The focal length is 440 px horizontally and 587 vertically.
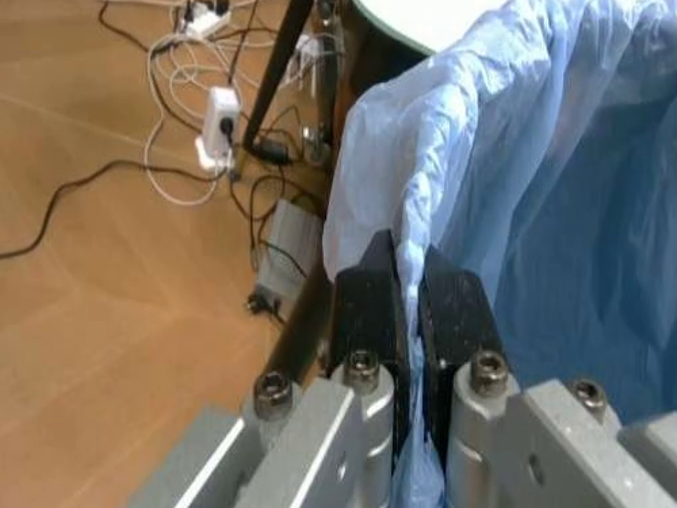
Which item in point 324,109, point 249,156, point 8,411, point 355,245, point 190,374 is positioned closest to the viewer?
point 355,245

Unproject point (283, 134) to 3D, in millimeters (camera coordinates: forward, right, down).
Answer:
(1430, -174, -289)

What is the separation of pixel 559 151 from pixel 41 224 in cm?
107.4

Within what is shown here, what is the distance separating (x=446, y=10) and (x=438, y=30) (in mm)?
27

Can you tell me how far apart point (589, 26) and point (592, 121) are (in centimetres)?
3.1

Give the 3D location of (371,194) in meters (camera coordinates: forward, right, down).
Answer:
(0.134, 0.011, -0.014)

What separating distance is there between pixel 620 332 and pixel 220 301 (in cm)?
93.8

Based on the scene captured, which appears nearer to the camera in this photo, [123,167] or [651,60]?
[651,60]

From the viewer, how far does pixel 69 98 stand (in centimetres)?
117.7

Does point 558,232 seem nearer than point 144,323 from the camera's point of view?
Yes

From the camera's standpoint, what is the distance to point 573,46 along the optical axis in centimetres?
15.2

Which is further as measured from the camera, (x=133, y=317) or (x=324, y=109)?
(x=324, y=109)

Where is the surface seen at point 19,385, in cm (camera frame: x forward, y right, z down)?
(79.6, -55.9, 17.3)

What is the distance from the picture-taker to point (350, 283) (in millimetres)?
103

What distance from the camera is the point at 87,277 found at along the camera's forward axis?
947 millimetres

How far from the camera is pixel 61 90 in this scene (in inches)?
46.51

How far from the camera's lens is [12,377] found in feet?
2.618

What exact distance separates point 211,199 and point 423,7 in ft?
3.305

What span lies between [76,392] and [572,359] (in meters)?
0.869

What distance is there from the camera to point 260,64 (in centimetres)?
161.1

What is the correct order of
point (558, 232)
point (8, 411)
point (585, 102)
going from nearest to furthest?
point (585, 102), point (558, 232), point (8, 411)

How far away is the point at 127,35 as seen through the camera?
1.401m

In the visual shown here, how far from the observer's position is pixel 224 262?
1.103 meters
